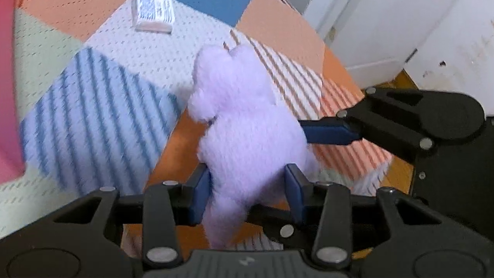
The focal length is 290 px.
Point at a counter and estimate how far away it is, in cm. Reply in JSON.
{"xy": [106, 58], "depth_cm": 25.1}
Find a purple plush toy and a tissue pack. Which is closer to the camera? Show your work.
Purple plush toy: pixel (246, 124), depth ≈ 16.0 cm
Tissue pack: pixel (153, 2), depth ≈ 28.2 cm
Depths: 16.0 < 28.2
Answer: purple plush toy
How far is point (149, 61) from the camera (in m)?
0.265
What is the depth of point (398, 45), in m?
1.189
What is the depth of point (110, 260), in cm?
5.3
